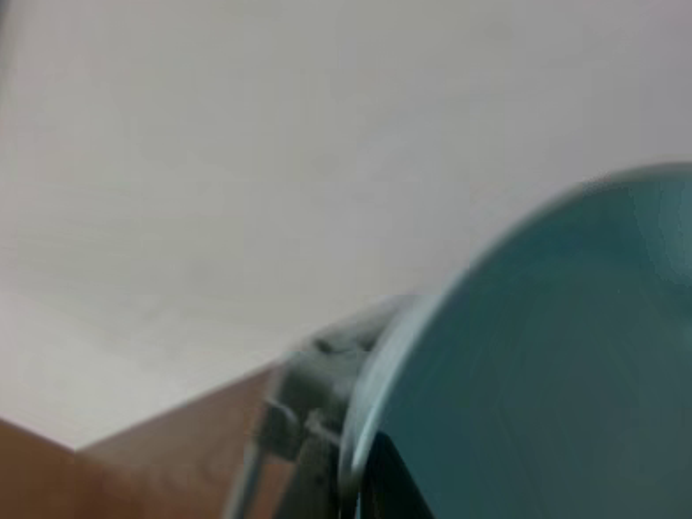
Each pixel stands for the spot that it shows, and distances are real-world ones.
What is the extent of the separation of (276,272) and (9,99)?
24.2 cm

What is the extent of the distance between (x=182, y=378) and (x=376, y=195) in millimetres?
466

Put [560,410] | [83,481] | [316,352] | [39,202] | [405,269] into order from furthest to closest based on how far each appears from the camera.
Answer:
1. [83,481]
2. [39,202]
3. [405,269]
4. [316,352]
5. [560,410]

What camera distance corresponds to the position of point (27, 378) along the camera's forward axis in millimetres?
899

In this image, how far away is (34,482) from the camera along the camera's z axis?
1124 mm

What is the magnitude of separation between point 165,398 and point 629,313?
31.23 inches

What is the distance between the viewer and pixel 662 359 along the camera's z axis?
0.448ft

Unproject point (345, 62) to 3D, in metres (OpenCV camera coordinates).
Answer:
(0.000, -0.113, 0.333)

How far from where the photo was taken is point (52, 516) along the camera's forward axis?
1.075 meters

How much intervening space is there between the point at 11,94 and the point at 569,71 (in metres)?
0.381

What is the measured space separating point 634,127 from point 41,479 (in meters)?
1.229

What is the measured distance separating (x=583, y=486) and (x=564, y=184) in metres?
0.264

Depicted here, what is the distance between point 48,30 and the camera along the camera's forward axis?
0.366 meters

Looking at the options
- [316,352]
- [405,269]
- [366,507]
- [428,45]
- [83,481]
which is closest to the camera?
[366,507]

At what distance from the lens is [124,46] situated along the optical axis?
362mm

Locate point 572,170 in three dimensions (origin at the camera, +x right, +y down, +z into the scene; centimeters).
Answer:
(14.0, -5.5, 35.1)

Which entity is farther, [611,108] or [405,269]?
[405,269]

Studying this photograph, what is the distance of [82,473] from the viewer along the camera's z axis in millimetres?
1067

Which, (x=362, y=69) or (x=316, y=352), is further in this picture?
(x=316, y=352)

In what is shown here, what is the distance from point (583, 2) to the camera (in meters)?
0.275

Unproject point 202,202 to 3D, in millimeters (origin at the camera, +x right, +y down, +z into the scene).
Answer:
(-114, -46, 460)

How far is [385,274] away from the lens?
476 mm
